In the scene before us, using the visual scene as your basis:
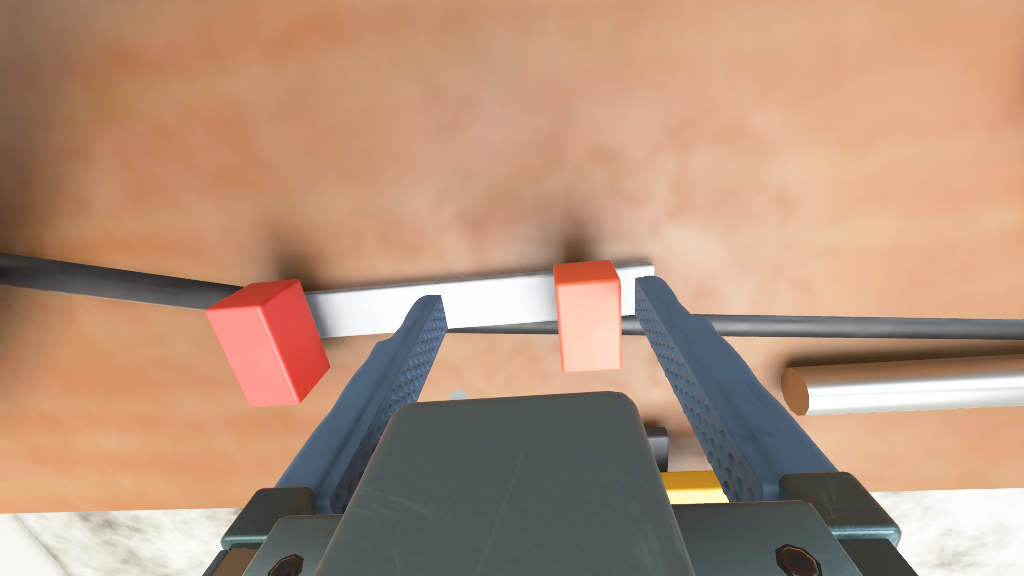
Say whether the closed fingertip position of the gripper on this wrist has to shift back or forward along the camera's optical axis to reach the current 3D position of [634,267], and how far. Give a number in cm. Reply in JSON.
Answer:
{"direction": "forward", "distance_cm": 4.6}

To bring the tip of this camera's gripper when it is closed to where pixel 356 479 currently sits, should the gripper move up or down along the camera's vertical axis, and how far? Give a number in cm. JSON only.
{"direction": "down", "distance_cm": 3.7}

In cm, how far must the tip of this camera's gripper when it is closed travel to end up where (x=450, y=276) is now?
8.0

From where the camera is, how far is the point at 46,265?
0.24 metres

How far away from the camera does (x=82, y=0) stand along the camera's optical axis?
0.19m

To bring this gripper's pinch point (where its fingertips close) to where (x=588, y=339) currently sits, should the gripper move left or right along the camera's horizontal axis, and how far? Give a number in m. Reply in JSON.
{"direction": "right", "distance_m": 0.026}

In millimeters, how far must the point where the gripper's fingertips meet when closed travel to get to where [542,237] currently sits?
61

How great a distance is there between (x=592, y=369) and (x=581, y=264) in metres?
0.05

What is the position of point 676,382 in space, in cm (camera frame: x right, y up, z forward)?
(4.8, -2.7, 11.4)

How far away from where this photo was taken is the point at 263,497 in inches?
3.00

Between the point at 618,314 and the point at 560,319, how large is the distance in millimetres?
27

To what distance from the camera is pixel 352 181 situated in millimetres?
213

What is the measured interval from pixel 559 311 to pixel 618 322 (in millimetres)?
28

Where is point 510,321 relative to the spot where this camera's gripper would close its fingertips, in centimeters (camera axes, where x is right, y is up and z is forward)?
(-1.2, -1.3, 6.4)

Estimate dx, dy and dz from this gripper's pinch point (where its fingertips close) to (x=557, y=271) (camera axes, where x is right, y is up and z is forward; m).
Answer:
(0.012, 0.015, 0.026)

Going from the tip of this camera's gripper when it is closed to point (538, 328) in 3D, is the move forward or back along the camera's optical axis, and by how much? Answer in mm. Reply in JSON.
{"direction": "forward", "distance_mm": 70}

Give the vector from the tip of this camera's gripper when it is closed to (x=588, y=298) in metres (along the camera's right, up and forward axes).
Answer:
(0.024, 0.002, 0.013)

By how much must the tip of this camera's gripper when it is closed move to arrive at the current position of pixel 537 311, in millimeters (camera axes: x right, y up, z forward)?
(4, -7, 60)

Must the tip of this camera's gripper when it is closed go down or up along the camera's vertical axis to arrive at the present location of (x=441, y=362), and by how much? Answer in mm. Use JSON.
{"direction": "down", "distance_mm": 42}

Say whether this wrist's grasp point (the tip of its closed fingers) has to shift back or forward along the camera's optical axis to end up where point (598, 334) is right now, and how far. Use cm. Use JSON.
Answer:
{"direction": "forward", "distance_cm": 2.0}
